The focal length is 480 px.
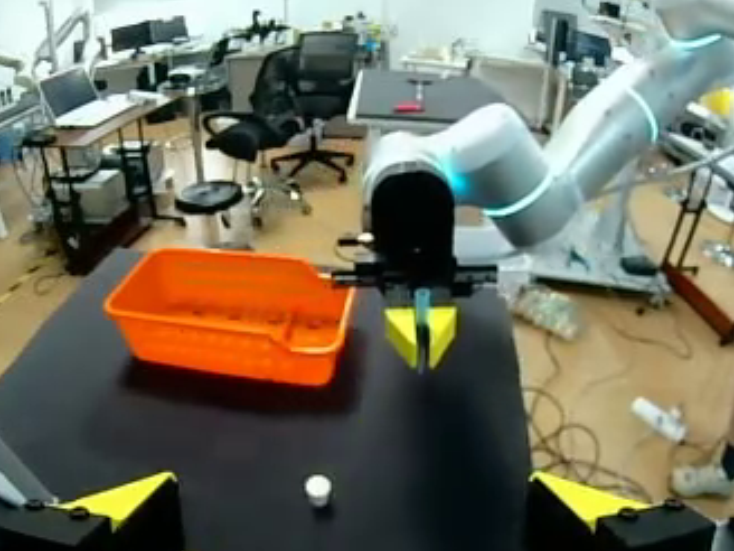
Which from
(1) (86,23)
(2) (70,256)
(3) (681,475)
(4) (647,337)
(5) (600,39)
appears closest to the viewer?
(3) (681,475)

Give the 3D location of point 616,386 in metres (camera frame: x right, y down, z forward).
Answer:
(0.959, 0.408, 1.609)

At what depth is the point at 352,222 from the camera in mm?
2555

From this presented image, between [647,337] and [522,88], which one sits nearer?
[647,337]

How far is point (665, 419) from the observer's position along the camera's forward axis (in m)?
1.411

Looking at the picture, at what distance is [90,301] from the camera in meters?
0.659

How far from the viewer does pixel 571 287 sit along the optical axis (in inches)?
83.99

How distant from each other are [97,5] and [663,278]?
655.3cm

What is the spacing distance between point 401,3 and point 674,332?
161.27 inches

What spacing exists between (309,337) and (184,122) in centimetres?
450.6

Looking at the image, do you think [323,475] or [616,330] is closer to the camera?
[323,475]

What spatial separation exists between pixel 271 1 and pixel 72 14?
263.9 centimetres

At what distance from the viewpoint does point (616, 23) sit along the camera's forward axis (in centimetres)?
169.9

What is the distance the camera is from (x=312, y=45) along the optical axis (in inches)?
118.74

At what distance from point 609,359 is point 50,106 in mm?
2675

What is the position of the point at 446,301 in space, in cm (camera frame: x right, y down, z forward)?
(6.3, 2.0, 37.1)

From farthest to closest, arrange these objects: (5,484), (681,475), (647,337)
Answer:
1. (647,337)
2. (681,475)
3. (5,484)

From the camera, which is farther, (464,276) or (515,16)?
(515,16)

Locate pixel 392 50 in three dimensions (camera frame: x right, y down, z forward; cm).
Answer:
(28.7, -240.1, 467.0)

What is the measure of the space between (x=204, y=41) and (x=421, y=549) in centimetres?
563.9

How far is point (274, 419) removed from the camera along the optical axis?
50.0cm

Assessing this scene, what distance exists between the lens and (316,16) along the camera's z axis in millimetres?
4561

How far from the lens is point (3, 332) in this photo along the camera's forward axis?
1.691 metres
